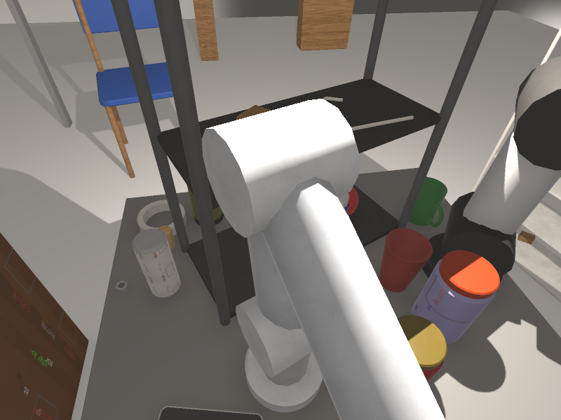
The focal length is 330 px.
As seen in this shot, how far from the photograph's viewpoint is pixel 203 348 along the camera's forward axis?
21.31 inches

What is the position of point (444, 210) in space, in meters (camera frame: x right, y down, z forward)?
(0.391, 0.001, 0.795)

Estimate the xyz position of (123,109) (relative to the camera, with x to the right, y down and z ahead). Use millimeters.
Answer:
(-1169, -747, 2482)

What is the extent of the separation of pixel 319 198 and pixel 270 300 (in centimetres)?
14.5

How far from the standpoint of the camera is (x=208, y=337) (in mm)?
556

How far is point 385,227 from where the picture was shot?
73.4 centimetres

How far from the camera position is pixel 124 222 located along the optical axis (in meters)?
0.743

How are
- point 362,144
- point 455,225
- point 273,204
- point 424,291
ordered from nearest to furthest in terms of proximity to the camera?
point 273,204, point 362,144, point 424,291, point 455,225

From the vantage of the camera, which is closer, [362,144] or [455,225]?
[362,144]

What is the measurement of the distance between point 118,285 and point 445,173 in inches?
75.48

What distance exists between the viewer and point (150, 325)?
1.863 ft

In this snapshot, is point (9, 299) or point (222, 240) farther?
point (9, 299)

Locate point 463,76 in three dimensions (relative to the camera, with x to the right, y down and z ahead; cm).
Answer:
(27.8, -20.3, 50.9)

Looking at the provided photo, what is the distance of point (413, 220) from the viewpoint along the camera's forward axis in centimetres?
75.4

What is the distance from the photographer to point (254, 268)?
1.085 feet

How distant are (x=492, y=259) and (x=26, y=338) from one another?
108.1cm

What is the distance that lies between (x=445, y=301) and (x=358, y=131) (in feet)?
0.930

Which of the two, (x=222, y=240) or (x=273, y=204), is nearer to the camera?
(x=273, y=204)

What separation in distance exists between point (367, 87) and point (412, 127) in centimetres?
15.8

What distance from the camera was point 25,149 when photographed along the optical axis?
6.818 feet

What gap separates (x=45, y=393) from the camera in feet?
3.010

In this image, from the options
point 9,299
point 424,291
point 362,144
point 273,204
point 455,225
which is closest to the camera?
point 273,204

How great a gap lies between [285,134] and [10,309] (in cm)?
92.5
